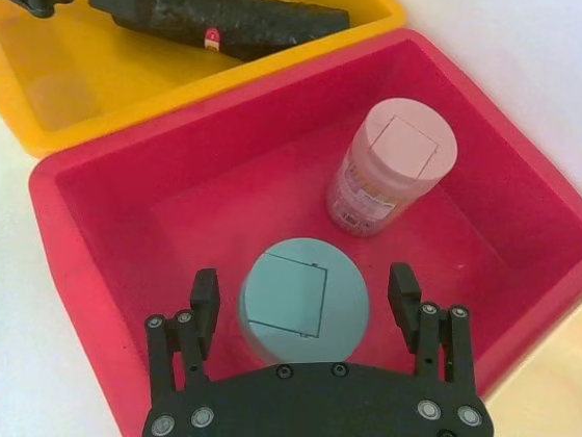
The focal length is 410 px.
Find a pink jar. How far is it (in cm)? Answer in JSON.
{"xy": [402, 151], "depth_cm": 19.8}
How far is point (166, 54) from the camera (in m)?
0.298
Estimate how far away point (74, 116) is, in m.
0.261
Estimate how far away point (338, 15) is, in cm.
28.5
